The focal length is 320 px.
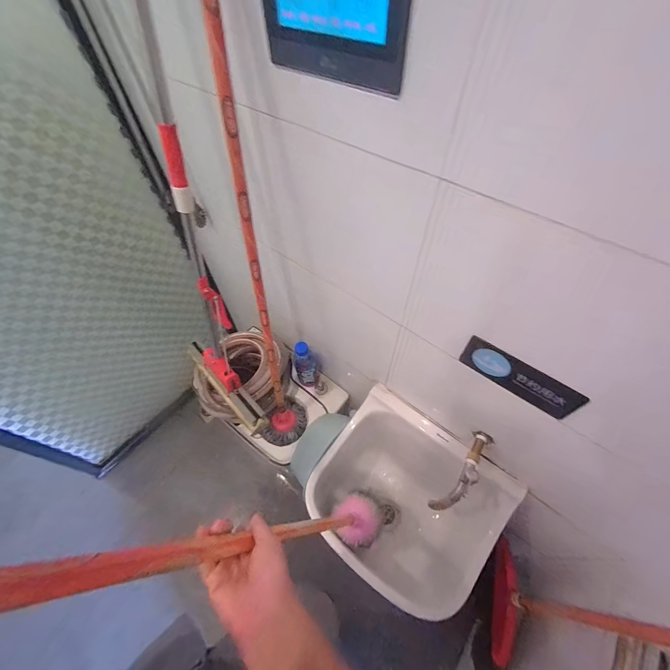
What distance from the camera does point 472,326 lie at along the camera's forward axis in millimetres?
608

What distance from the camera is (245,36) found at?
42.2 centimetres

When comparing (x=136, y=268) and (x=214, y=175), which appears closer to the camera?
(x=214, y=175)

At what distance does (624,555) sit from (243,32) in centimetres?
102.2

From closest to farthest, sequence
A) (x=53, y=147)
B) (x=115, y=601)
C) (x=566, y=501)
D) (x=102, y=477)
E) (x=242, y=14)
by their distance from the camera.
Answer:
(x=242, y=14)
(x=566, y=501)
(x=53, y=147)
(x=115, y=601)
(x=102, y=477)

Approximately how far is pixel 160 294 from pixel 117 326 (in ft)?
0.546

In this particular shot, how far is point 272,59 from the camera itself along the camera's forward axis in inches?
16.66

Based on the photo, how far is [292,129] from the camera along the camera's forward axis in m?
0.497

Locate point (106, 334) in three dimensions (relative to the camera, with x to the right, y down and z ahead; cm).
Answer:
(-73.2, -0.1, 100.9)

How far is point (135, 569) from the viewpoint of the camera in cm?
23.7

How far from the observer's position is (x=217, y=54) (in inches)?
15.80

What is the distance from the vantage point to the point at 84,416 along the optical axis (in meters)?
1.106

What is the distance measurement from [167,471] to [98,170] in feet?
3.771

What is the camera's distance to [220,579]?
1.039ft

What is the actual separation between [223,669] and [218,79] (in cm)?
71.0

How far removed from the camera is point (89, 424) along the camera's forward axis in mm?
1138

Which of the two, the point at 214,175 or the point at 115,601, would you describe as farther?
the point at 115,601

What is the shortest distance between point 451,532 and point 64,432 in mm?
1271

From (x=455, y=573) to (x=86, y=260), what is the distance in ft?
4.119

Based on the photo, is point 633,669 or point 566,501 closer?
point 633,669

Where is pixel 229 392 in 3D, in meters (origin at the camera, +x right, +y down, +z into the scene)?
(-0.300, 0.163, 0.896)

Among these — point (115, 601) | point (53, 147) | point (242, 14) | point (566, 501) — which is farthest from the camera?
point (115, 601)

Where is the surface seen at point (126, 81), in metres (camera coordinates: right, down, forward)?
(-0.468, -0.571, 0.708)
